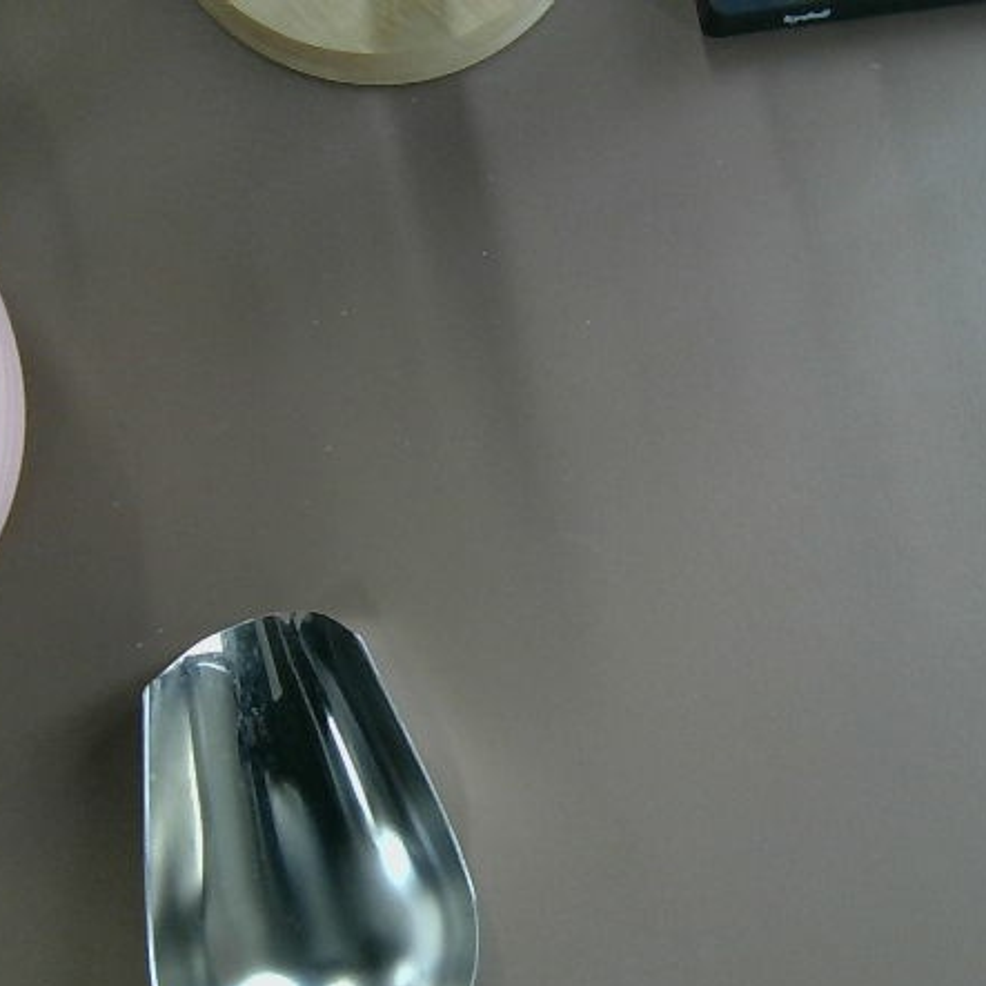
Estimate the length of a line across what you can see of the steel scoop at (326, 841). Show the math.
True span ≈ 9.4 cm
Edges: (145, 841), (455, 841)
Span in pixels = 455 - 145 = 310 px
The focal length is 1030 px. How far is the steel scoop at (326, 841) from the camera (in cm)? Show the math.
Depth = focal length × true span / span in pixels = 1030 × 9.4 / 310 = 31.2 cm
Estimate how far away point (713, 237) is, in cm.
34.9
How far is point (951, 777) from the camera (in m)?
0.352
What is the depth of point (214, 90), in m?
0.342
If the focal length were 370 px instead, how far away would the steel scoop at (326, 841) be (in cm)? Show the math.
Depth = focal length × true span / span in pixels = 370 × 9.4 / 310 = 11.2 cm
